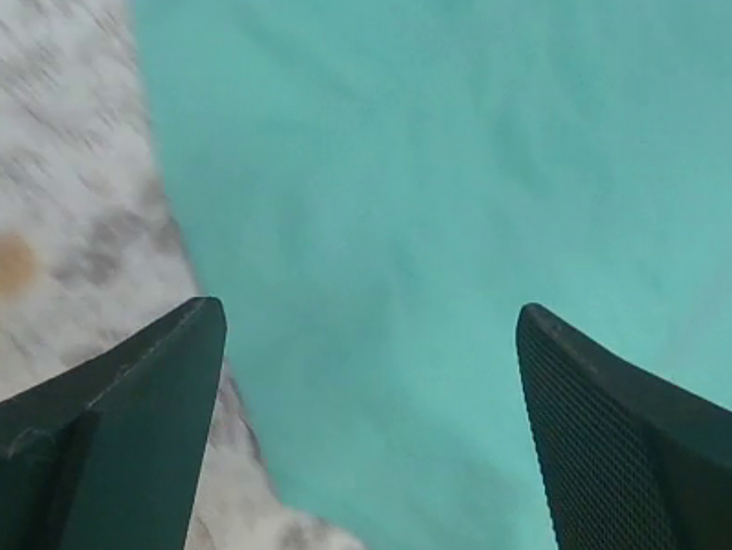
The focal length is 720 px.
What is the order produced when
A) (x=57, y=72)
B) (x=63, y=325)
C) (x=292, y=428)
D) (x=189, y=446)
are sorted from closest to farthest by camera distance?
(x=189, y=446) < (x=57, y=72) < (x=63, y=325) < (x=292, y=428)

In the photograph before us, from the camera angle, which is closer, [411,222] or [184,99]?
[184,99]

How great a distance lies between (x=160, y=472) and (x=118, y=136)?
23.7 cm

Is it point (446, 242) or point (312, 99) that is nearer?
point (312, 99)

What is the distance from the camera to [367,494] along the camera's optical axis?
364mm

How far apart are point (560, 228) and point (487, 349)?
70 mm

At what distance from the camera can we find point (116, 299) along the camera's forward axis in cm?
32.8

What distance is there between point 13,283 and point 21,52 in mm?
101

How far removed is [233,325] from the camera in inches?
13.32

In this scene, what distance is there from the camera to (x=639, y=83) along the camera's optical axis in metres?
0.345

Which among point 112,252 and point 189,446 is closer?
point 189,446

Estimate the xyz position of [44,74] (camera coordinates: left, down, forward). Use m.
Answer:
(0.139, -0.087, 0.306)

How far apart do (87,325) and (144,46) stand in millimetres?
128

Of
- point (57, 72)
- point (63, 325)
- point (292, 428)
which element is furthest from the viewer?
point (292, 428)

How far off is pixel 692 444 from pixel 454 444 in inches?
11.67

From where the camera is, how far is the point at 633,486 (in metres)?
0.084

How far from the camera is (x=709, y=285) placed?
37.1cm

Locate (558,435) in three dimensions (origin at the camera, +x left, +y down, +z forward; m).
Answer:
(-0.031, 0.026, 0.117)

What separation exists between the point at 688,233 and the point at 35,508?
35.5cm

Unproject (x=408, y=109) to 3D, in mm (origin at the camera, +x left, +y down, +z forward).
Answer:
(-20, -77, 331)

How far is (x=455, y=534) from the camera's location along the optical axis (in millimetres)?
375

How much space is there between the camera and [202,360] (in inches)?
5.39

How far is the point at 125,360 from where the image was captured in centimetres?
10.8
